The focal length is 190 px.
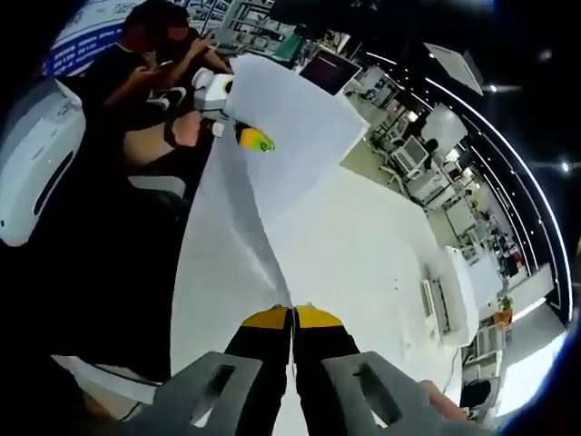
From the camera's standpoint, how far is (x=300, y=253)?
1.409 ft

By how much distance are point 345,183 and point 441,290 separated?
2.029 feet

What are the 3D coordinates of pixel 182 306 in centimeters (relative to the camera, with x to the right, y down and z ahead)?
(-18.3, 14.5, 26.1)

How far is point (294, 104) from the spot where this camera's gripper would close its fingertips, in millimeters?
192

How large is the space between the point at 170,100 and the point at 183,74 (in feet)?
0.612

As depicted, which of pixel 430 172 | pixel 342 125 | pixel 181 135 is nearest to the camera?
pixel 342 125

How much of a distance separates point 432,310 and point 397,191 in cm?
290.1

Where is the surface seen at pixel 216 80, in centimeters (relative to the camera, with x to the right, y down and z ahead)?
(-11.1, -20.8, 21.2)

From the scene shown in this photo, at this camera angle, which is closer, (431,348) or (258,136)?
(258,136)

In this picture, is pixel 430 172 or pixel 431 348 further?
pixel 430 172

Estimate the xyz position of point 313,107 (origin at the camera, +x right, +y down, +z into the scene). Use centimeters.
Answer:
(2.4, -11.9, 17.6)

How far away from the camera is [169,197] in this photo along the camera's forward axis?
17.75 inches

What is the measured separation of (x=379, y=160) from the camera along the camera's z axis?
344.5 centimetres

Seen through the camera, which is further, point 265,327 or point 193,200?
point 193,200

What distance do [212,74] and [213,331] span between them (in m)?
0.417

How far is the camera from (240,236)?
385 millimetres

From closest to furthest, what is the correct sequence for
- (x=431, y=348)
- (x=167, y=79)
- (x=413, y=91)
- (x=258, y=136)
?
(x=258, y=136) → (x=431, y=348) → (x=167, y=79) → (x=413, y=91)

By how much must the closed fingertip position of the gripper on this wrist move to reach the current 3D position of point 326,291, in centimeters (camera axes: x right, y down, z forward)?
(6.8, 10.3, 27.7)

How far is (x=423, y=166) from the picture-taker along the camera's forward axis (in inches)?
97.53

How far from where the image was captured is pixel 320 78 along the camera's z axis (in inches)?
25.16

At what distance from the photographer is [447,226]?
3798 mm

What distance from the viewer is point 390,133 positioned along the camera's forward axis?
3.206 metres

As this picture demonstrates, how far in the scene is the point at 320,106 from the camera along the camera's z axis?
0.562 feet

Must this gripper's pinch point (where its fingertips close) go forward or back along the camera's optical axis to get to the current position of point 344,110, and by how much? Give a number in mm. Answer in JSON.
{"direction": "forward", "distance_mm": 34}

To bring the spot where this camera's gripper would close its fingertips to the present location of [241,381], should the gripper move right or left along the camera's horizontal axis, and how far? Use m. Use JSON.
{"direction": "left", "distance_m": 0.028}

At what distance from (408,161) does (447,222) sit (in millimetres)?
3017

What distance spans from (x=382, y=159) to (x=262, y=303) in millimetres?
4035
